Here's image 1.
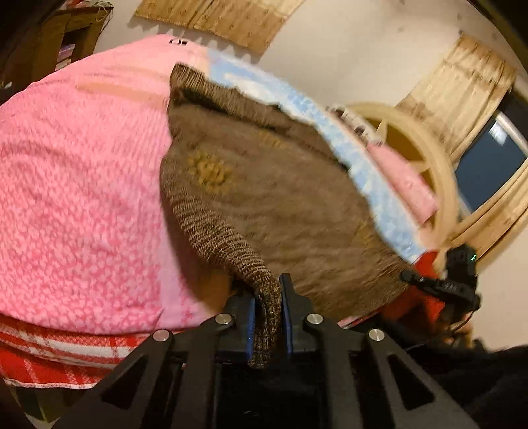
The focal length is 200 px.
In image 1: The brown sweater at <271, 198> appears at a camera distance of 217 mm.
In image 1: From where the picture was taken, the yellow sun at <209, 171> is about 182 mm away.
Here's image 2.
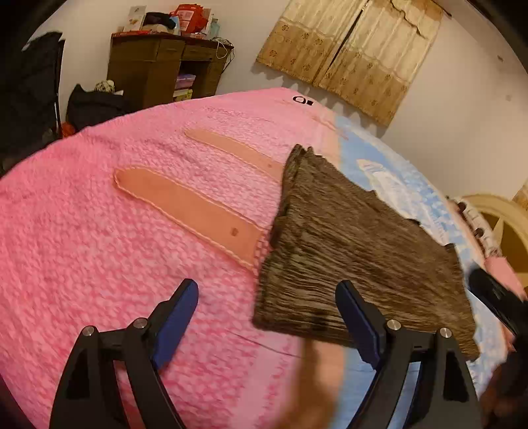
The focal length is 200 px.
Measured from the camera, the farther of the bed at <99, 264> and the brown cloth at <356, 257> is the brown cloth.
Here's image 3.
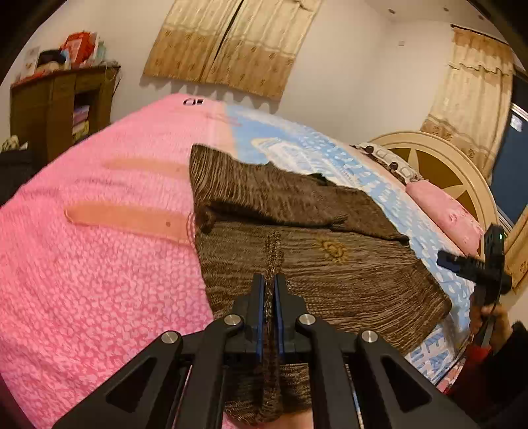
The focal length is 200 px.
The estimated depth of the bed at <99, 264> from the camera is 115 mm.
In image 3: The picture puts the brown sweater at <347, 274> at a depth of 222 mm.
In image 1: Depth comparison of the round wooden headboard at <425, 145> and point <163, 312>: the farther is the round wooden headboard at <425, 145>.
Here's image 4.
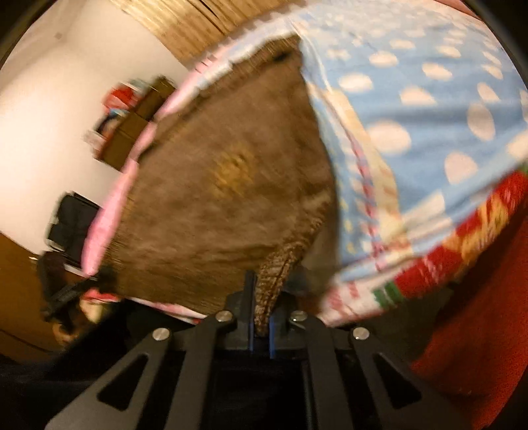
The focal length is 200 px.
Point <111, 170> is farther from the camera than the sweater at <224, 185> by 1501 mm.
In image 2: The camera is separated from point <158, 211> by 127 mm.
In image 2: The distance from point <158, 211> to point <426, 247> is 375 mm.
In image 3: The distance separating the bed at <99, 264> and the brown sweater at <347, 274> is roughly 249 mm.
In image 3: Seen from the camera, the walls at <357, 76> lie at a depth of 1811 mm.
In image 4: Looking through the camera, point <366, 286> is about 88 mm away.
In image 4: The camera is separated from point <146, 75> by 1728 mm.
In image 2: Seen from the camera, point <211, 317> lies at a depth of 101 mm.
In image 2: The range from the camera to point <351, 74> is 1407 mm.
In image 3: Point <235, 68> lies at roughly 1543 mm from the camera.
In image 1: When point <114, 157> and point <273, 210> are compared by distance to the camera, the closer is point <114, 157>.
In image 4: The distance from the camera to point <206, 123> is 246 mm.
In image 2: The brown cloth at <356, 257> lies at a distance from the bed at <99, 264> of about 195 mm.
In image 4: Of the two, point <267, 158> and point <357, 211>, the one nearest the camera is point <357, 211>.
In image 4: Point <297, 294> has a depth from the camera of 110 mm.
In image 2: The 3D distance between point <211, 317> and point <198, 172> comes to 123 mm.
